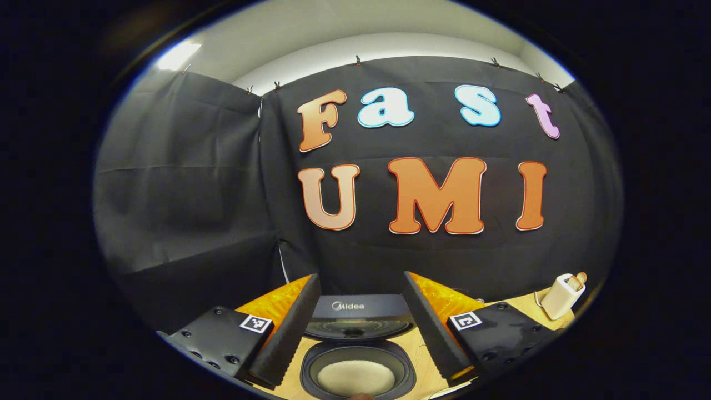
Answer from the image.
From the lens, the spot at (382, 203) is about 64 centimeters away.
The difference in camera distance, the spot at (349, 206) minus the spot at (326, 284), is -16 centimeters.
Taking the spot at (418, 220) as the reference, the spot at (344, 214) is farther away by 13 centimeters.
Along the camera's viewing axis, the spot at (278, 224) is 92 centimeters out.
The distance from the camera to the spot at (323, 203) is 77 centimeters.
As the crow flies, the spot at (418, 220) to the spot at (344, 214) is 30 centimeters.
